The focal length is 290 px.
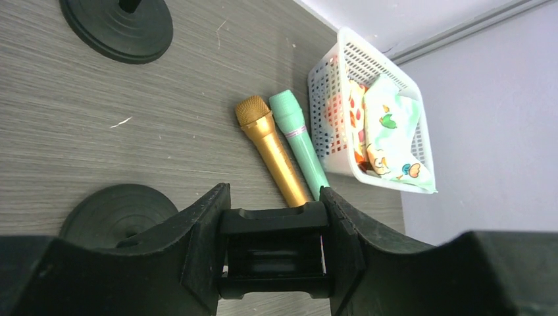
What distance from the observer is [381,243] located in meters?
0.075

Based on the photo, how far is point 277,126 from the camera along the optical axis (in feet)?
1.502

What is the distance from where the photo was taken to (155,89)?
1.079 ft

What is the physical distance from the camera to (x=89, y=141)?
0.272 m

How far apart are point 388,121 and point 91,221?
57.7cm

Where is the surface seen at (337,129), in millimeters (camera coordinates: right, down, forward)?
(92, -48, 445)

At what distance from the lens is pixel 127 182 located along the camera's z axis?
0.289m

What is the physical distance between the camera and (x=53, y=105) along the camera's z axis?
0.257m

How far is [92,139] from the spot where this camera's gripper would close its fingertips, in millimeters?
221

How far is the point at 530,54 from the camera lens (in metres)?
0.609

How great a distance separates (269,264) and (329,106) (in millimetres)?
379

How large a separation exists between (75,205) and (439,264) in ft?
0.974

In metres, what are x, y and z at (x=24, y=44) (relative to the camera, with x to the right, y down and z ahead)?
(-0.227, -0.103, 0.251)

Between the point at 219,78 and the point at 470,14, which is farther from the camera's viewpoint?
the point at 470,14

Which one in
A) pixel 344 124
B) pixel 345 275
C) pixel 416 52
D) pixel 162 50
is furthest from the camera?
pixel 416 52

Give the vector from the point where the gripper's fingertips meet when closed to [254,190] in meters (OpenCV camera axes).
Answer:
(-0.031, 0.026, 0.254)

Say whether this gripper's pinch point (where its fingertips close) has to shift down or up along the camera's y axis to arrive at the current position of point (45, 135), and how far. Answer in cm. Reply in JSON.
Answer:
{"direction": "up", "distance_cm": 3.9}

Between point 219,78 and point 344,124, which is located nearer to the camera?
point 219,78

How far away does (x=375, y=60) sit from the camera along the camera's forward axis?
1.819 ft

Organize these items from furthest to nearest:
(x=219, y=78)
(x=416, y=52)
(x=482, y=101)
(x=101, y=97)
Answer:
(x=416, y=52), (x=482, y=101), (x=219, y=78), (x=101, y=97)

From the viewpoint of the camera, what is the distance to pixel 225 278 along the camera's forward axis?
0.389 ft

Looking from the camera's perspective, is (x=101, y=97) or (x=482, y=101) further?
(x=482, y=101)

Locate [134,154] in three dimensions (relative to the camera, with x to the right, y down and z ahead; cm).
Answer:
(-15.2, -0.6, 29.9)

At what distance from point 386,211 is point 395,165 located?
0.141 m

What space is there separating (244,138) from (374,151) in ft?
0.920

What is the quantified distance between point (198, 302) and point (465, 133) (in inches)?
29.95

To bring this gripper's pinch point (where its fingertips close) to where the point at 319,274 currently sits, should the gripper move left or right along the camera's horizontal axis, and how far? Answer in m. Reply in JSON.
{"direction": "right", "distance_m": 0.019}
